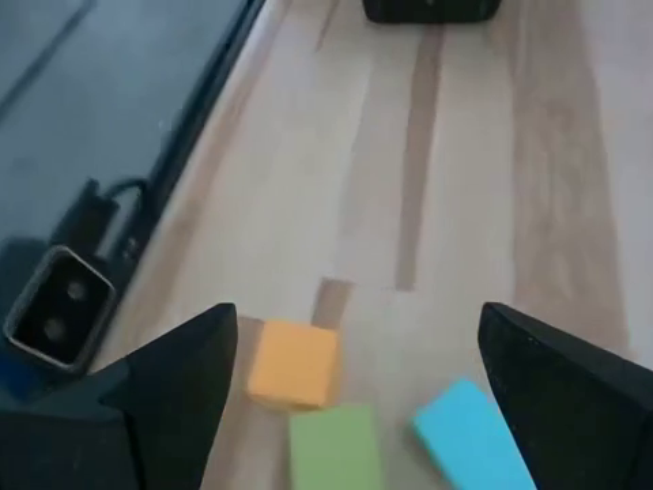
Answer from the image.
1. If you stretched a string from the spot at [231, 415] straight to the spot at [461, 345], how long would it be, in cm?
Just about 10.2 centimetres.
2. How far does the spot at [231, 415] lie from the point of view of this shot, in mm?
It's roughly 186 millimetres from the lens.
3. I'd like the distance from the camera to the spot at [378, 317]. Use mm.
It's about 201 millimetres away.
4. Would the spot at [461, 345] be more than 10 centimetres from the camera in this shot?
Yes.
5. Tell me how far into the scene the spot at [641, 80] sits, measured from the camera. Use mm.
It's roughly 256 millimetres from the lens.
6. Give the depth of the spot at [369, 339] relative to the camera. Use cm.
It's roughly 19.6 centimetres from the lens.
